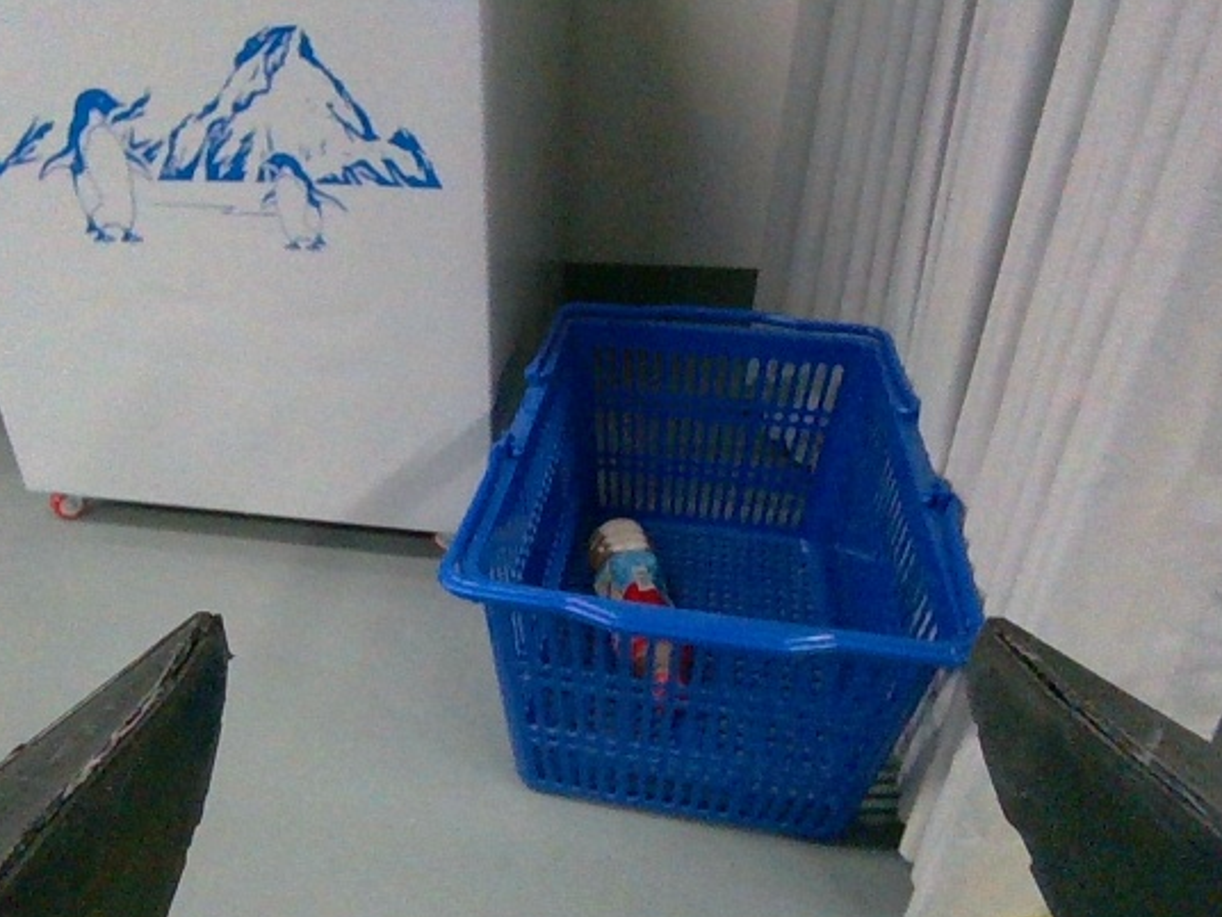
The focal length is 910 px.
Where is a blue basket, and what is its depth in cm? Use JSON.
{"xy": [755, 436], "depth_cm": 92.3}
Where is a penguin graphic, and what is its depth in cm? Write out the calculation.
Location: (295, 197)
Edges: (263, 175), (322, 235)
Size in pixels = √((322 − 263)² + (235 − 175)²) = 84 px
True size ≈ 6.6 cm
Depth = focal length × true size / size in pixels = 910 × 6.6 / 84 = 71.5 cm
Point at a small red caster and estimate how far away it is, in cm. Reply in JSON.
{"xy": [67, 505], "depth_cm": 97.1}
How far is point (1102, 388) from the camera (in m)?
0.424
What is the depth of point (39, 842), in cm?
6.8
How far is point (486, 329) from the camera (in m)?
0.781
